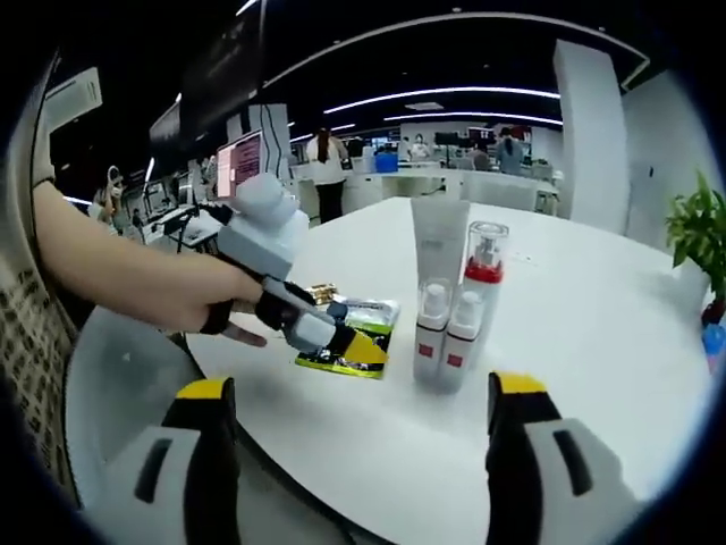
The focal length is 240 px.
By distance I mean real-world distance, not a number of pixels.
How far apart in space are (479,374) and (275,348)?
0.908 ft

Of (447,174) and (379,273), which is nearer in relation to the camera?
(379,273)

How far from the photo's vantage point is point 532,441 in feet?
0.15

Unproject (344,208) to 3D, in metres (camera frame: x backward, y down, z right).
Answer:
(-3.120, -0.854, -0.224)

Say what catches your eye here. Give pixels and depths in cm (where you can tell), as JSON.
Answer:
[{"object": "tall white tube", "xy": [439, 241], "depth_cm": 22.7}, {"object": "red collar", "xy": [483, 267], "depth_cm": 20.1}, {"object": "white table", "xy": [590, 329]}, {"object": "potted plant", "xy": [701, 244]}, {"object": "small gold packet", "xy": [319, 292]}]

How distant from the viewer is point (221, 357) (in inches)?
11.90

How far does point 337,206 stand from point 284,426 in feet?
10.01

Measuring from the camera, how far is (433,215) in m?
0.22

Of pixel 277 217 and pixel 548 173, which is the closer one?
pixel 277 217

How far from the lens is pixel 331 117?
4864 mm

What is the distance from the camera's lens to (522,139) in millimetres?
3746

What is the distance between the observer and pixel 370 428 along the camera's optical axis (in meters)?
0.20

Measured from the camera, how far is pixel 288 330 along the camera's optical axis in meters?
0.19

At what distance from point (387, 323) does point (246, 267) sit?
227 millimetres

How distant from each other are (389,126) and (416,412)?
5.98 meters

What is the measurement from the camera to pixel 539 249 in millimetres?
516

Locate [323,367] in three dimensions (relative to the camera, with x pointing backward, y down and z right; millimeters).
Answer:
(-279, 119, -46)

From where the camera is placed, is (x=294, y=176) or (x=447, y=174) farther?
(x=294, y=176)
